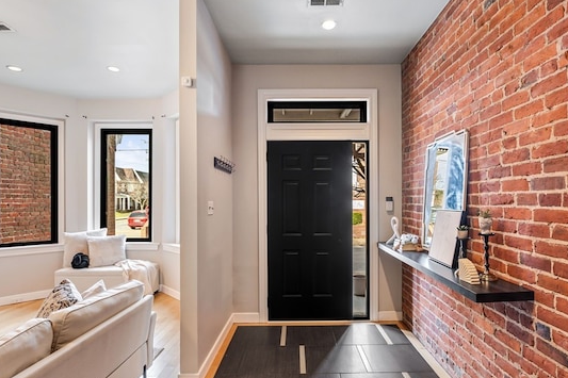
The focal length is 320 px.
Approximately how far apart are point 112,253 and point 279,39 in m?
3.62

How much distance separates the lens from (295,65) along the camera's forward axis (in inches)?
145

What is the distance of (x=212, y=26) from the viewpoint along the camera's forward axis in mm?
2857

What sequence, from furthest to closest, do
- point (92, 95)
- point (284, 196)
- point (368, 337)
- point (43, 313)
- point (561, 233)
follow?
point (92, 95), point (284, 196), point (368, 337), point (43, 313), point (561, 233)

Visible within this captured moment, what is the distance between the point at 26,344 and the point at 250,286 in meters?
2.40

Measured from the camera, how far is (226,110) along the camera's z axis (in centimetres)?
337

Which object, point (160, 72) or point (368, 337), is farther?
point (160, 72)

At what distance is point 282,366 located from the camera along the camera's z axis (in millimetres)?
2533

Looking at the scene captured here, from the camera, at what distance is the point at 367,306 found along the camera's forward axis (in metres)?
3.58

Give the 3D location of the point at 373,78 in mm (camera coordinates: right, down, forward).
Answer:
(1027, -1256, 3665)

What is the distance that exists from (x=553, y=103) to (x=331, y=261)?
2.56 meters

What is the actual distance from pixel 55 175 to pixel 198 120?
3.79 metres

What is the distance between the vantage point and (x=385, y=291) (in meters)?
3.55

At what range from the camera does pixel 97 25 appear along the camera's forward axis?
3.02 meters

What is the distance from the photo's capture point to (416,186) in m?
3.15

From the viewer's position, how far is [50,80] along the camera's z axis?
4386 mm

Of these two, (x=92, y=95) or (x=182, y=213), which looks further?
(x=92, y=95)

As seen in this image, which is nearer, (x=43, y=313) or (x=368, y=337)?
(x=43, y=313)

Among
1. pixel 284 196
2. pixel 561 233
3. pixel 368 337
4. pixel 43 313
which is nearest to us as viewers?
pixel 561 233

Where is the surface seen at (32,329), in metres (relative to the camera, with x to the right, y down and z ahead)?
(-1.09, 0.61, 1.42)

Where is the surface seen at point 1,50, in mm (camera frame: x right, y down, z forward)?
(-2923, -1431, 3557)

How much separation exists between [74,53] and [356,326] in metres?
4.20

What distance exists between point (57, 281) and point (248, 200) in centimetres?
293
